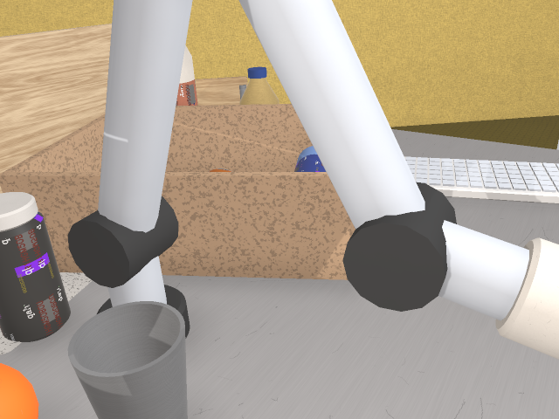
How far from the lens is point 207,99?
192.2cm

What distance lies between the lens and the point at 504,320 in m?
0.279

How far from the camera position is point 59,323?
1.512 feet

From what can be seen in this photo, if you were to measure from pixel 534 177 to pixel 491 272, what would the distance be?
0.504m

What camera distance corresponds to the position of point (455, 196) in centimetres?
69.2

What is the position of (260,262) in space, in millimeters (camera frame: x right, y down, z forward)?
(-20, 57, 523)

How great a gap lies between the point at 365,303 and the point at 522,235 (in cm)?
24.5

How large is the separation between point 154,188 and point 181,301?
4.90 inches

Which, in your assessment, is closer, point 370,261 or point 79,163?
point 370,261

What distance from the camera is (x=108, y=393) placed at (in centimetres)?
28.4

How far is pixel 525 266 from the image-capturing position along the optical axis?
27.3cm

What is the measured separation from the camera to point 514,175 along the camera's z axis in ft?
2.336

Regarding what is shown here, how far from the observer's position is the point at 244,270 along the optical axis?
530mm

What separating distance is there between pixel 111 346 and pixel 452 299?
230mm

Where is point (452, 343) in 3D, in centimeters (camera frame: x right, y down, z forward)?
(15.2, 11.8, 42.3)

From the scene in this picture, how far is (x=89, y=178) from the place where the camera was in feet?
1.655

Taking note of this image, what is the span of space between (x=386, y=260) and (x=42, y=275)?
12.36 inches

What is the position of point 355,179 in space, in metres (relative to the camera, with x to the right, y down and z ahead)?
(0.045, -0.018, 0.281)

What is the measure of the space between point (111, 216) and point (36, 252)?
0.106 m
